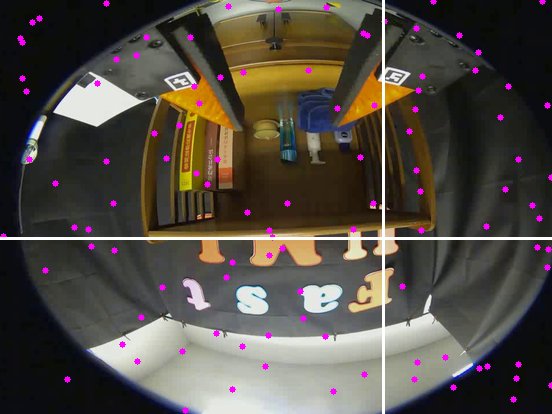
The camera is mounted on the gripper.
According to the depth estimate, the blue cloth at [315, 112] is 16.7 inches from the camera.
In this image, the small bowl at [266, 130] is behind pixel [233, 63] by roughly 11.0 inches.
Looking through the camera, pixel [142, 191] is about 12.5 inches away.
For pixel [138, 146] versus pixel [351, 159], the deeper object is pixel [138, 146].
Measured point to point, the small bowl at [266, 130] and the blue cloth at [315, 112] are 7.5 inches apart.
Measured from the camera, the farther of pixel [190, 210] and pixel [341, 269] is pixel [341, 269].
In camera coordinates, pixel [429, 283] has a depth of 31.2 inches.
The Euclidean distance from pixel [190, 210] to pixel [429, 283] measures 53.6 inches.
